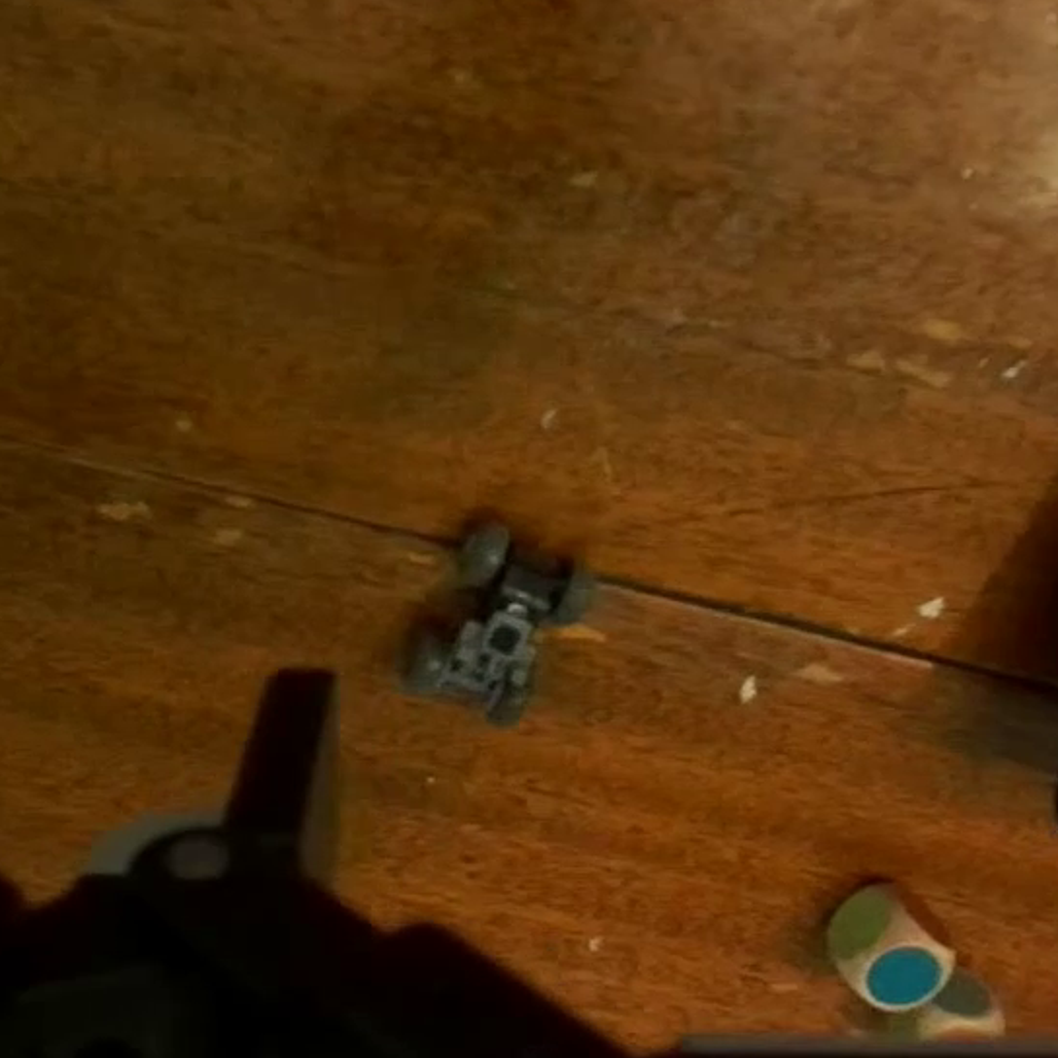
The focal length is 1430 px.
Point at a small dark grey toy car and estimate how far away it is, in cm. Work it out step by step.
Location: (473, 660)
Edge pixels: (459, 697), (535, 555)
Size in pixels = √((535 - 459)² + (697 - 555)²) = 161 px
Real size ≈ 3.3 cm
Depth = focal length × real size / size in pixels = 1430 × 3.3 / 161 = 29.3 cm
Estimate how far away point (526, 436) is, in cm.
27.1
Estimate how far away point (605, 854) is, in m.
0.31
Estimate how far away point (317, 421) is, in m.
0.27
